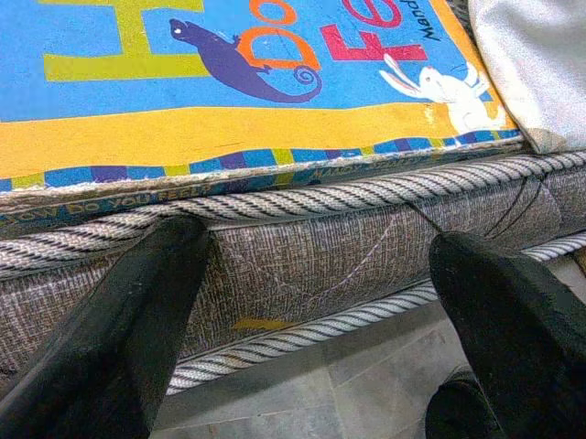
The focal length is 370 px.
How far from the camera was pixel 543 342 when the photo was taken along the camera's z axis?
60mm

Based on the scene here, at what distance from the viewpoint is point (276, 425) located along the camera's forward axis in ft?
1.736

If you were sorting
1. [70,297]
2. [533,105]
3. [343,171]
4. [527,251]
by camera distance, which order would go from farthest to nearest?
[527,251]
[533,105]
[343,171]
[70,297]

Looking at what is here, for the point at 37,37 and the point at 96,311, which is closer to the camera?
the point at 96,311

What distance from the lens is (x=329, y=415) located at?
1.817 ft

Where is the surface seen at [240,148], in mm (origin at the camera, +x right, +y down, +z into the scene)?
(-15, -19, 103)

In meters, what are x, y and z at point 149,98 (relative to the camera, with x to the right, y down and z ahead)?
(-0.039, -0.033, 0.101)

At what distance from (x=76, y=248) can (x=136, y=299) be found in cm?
3.2

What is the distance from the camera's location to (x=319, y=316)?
13.2 cm

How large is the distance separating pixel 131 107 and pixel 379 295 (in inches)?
4.08

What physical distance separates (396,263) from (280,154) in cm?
5.5

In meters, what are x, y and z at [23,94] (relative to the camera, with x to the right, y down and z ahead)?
(-0.067, -0.030, 0.092)

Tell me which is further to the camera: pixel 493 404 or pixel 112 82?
pixel 112 82

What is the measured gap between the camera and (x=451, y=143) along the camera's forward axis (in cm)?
13.2

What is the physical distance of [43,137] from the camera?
0.088m

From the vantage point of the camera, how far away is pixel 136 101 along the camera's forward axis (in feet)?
0.328

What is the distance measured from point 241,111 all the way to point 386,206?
0.173 feet

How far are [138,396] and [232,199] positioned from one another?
50 mm

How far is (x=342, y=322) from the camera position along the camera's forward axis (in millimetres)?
135

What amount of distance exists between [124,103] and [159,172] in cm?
2.2

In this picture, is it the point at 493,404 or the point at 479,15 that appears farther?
the point at 479,15

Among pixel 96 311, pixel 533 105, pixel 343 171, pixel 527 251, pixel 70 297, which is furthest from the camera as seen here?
pixel 527 251

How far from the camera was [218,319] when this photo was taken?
0.366ft
